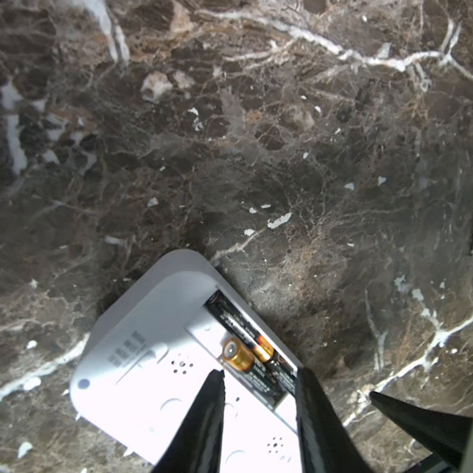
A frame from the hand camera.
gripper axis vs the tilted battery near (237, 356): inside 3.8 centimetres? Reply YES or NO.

YES

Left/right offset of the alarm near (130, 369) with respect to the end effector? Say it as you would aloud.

Five centimetres left

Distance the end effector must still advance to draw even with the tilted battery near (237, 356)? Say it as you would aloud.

Two centimetres

